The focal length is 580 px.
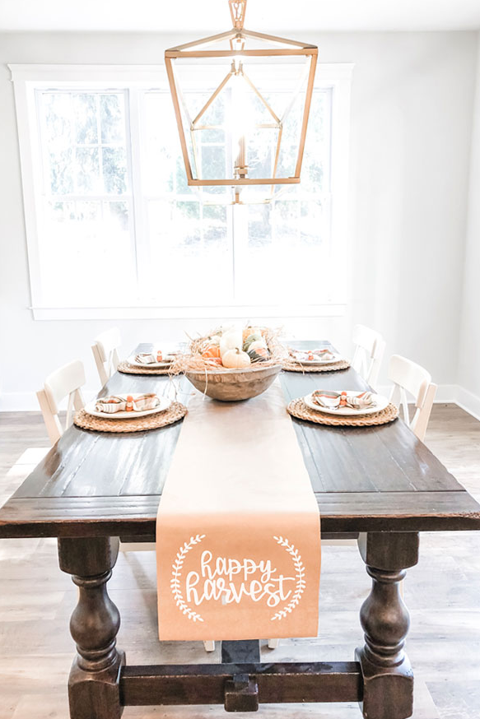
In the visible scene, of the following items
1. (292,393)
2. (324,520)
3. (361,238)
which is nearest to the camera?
(324,520)

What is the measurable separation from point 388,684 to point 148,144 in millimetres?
3865

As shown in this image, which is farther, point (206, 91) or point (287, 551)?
point (206, 91)

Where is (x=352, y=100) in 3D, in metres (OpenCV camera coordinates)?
(0.82, -1.87, 4.18)

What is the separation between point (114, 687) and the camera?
4.74ft

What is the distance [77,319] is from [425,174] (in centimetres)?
283

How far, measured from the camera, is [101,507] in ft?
4.17

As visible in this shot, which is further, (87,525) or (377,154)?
(377,154)

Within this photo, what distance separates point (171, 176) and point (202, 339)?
263 cm

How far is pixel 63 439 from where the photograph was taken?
5.53 ft

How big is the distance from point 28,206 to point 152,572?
2.97 metres

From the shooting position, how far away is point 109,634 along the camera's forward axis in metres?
1.46

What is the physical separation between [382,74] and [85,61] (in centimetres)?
212

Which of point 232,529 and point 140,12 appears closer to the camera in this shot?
point 232,529

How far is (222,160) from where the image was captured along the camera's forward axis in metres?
4.34

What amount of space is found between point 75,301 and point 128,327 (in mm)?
469

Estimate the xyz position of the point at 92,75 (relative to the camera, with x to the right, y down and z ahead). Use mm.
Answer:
(-1042, -2011, 4086)

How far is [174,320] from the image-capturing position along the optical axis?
444 centimetres

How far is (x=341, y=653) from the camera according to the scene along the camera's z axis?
6.18ft

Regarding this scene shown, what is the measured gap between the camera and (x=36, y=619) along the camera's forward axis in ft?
6.87

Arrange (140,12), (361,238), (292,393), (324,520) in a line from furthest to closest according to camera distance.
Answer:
(361,238)
(140,12)
(292,393)
(324,520)

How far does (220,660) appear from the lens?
1867 mm

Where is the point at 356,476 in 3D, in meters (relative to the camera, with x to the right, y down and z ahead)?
(0.28, 0.28, 1.40)
